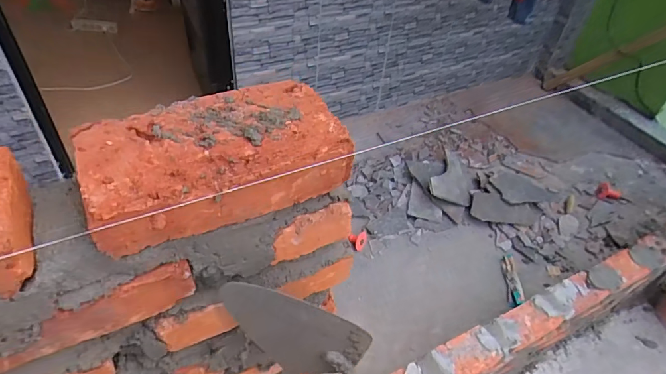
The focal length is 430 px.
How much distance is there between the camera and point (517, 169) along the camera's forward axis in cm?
214.7

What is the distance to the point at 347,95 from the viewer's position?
223.7 centimetres

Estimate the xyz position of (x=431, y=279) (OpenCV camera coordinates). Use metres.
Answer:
(0.384, 0.360, 1.679)

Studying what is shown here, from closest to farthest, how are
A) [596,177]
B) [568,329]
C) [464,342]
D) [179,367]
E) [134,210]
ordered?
[134,210]
[179,367]
[464,342]
[568,329]
[596,177]

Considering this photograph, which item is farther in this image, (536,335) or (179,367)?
(536,335)

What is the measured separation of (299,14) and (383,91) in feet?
2.209

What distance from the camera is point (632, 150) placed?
2.212 meters

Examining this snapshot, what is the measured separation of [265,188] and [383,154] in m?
1.877

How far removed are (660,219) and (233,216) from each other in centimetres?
222.8

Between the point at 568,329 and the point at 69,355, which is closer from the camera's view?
the point at 69,355

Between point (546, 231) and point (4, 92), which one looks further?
point (546, 231)

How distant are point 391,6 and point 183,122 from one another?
6.149ft

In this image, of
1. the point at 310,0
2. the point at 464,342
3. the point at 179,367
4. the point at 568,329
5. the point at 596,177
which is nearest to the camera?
the point at 179,367

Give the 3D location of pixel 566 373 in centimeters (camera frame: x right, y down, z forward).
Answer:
(78.7, 62.9, 145.1)

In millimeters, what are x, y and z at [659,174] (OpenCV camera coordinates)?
(1571, -59, 2078)

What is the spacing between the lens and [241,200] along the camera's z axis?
31.2 centimetres

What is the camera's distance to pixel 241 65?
6.019 feet

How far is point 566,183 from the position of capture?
2.120 metres

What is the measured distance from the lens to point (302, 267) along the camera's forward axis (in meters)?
0.402

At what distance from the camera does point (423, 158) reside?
2151 mm

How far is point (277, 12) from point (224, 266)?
1619mm

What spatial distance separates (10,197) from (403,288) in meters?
1.487

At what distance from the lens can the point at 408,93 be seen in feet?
7.932
